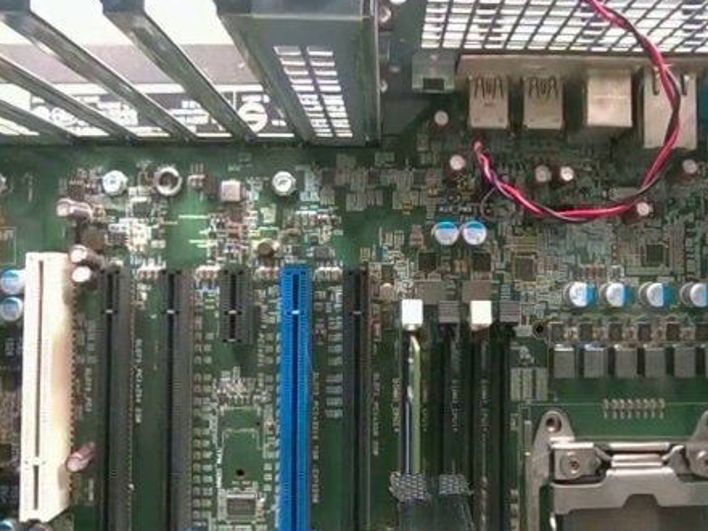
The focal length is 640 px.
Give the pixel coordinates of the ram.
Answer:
(409, 403)

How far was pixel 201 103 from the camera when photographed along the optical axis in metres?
0.17

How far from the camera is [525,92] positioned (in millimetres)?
201

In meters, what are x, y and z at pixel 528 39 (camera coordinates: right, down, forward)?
(0.049, -0.064, 0.174)

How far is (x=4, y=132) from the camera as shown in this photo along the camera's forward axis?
0.21 meters

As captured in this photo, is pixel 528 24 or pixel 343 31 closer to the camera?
pixel 343 31

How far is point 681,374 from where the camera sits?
0.21m

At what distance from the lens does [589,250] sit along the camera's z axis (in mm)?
216

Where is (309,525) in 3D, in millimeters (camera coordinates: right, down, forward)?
(-15, 87, 215)

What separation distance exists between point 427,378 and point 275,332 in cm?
5.4

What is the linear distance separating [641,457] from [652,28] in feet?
0.45

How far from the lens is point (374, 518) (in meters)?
0.22

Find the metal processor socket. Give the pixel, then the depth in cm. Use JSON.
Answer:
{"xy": [633, 469], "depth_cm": 20.7}

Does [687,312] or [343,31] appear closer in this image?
[343,31]

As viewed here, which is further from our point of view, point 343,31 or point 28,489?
point 28,489

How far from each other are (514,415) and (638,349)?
0.05m

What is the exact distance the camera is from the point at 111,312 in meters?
0.21

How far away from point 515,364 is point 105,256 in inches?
5.76

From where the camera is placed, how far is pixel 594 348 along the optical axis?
209 mm
